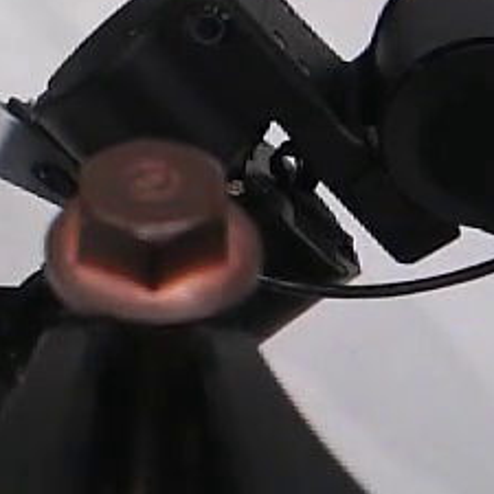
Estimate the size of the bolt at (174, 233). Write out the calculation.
Physical size ≈ 1.9 cm
Opposite edges: (53, 220), (262, 244)
Size in the image = √((262 - 53)² + (244 - 220)²) = 210 px
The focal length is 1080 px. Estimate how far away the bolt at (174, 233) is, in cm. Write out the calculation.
Depth = focal length × physical size / size in the image = 1080 × 1.9 / 210 = 9.8 cm
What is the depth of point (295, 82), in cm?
30.0
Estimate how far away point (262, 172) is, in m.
0.324
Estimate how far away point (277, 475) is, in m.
0.085
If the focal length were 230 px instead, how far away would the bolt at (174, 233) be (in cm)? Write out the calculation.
Depth = focal length × physical size / size in the image = 230 × 1.9 / 210 = 2.1 cm
